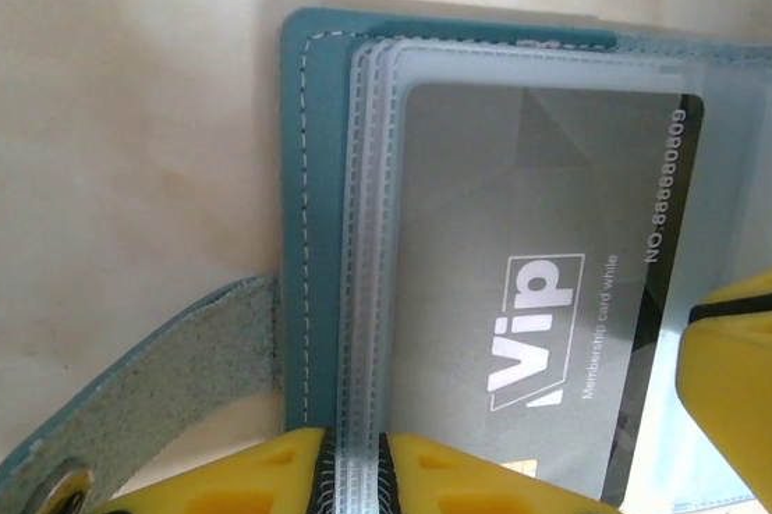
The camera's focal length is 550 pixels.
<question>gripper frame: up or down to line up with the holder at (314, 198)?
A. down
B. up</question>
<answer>B</answer>
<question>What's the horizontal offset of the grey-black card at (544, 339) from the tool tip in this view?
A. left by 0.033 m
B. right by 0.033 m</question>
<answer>B</answer>
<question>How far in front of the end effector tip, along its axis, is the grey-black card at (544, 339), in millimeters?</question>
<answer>13 mm</answer>
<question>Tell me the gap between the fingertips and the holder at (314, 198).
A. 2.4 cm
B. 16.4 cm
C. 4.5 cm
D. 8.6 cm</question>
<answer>C</answer>
